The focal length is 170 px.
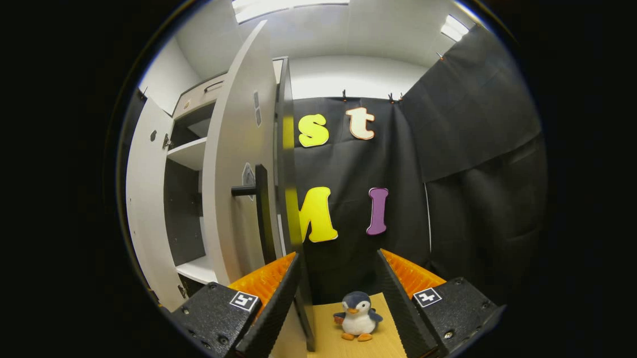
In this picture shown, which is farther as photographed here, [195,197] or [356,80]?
[356,80]

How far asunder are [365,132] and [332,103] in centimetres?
28.8

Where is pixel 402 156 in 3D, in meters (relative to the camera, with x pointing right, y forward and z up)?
(0.470, 0.880, 0.152)

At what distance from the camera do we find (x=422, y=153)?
844 millimetres

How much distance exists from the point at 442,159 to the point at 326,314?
40.18 inches

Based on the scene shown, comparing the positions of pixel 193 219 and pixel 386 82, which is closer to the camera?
pixel 193 219

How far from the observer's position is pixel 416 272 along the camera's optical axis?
8.7cm

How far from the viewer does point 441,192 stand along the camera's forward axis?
2.384 feet

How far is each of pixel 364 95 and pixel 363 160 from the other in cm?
55.7

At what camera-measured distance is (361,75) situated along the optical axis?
1058 millimetres

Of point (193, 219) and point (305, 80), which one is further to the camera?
point (305, 80)

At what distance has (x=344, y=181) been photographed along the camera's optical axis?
0.840 m

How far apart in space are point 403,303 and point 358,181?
0.815m

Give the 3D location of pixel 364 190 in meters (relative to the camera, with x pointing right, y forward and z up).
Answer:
(0.233, 0.850, -0.063)

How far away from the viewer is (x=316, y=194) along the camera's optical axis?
2.723 feet

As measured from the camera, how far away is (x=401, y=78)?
41.88 inches

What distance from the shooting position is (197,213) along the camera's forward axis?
65.6cm

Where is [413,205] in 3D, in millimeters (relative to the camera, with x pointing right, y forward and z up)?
(519, 827, -157)

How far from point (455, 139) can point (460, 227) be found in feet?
1.644

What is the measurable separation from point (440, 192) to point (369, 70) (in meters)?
1.212

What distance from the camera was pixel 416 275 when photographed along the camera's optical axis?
0.083m
